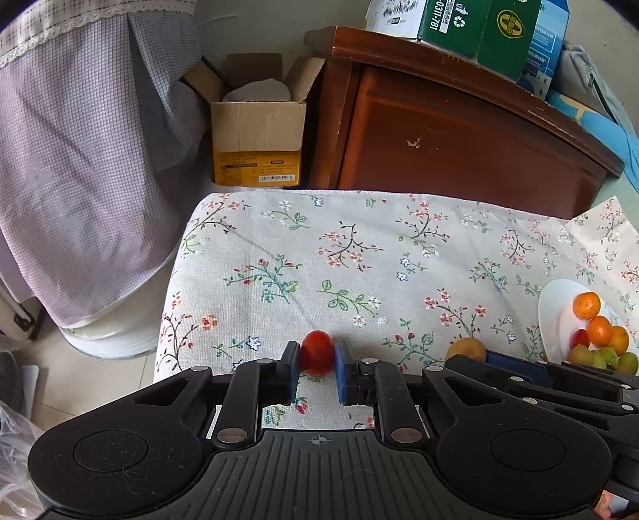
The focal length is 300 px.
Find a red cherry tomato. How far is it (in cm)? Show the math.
Pixel: (316, 356)
Edge pixels: (316, 330), (316, 376)
Apparent span = 376 - 330 = 46 px
True span ≈ 2.4 cm
Distance = focal length × true span / apparent span = 300 × 2.4 / 46 = 15.7 cm
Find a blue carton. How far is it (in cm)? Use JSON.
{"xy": [531, 78], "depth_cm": 35.6}
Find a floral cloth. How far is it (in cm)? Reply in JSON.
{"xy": [398, 275], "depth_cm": 23.5}
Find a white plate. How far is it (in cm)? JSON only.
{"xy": [558, 320], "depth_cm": 21.7}
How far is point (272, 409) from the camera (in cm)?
14.8
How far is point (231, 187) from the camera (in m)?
0.415
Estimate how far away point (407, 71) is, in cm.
19.9
